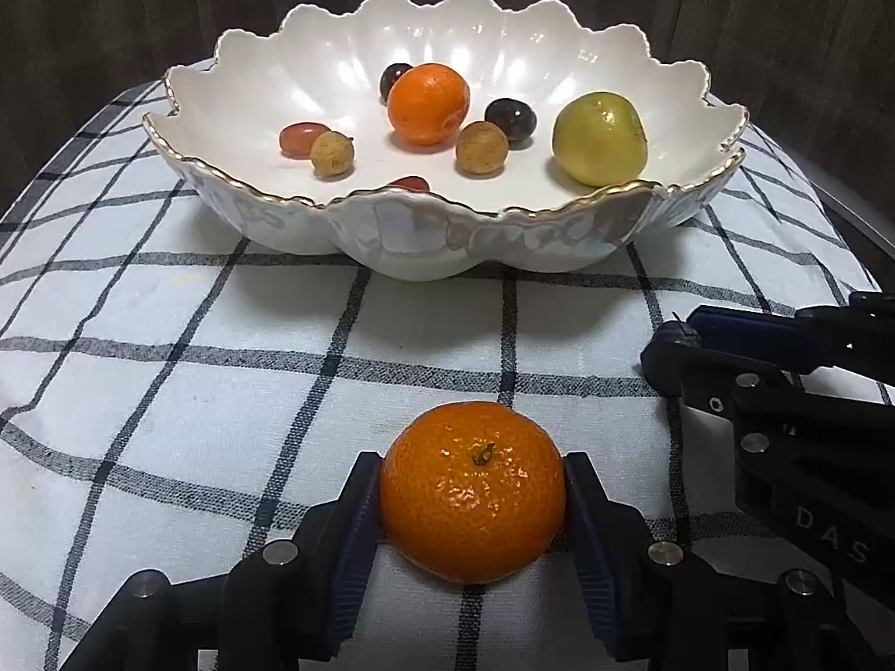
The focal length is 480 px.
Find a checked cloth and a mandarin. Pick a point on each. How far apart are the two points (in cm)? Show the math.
Checked cloth: at (131, 388), depth: about 14.3 cm
Mandarin: at (470, 481), depth: about 9.7 cm
Gap across the image: about 12.6 cm
Depth gap = 14.3 - 9.7 = 4.6 cm
Distance = sqrt(gap across the image^2 + depth gap^2) = sqrt(12.6^2 + 4.6^2) = 13.4 cm
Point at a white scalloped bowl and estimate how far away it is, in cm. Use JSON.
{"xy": [530, 216], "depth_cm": 12.3}
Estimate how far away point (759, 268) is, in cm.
20.5
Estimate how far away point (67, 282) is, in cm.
17.1
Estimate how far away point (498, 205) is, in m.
0.21
